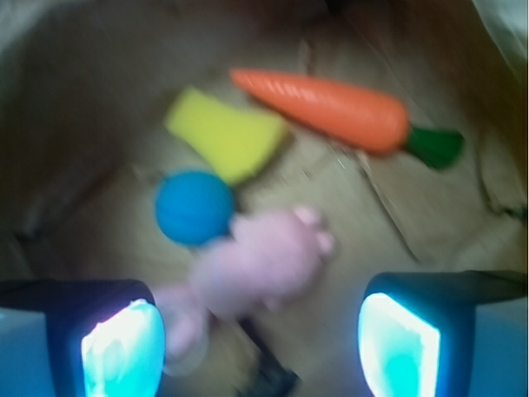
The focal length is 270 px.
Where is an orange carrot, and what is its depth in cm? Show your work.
Location: (331, 103)
Opposite edges: (231, 72), (461, 153)
Size in the image = sqrt((461 - 231)**2 + (153 - 72)**2) = 244 px
True size ~ 13.2 cm
Distance = focal length * true size / size in the image = 270 * 13.2 / 244 = 14.6 cm
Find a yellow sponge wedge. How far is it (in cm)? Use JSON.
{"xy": [227, 132], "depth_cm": 14.2}
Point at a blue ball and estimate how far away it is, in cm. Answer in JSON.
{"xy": [194, 207], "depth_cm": 13.1}
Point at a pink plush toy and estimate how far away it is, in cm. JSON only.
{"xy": [264, 260], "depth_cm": 12.5}
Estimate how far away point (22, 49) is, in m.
0.086
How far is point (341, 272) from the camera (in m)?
0.157
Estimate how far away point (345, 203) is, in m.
0.160
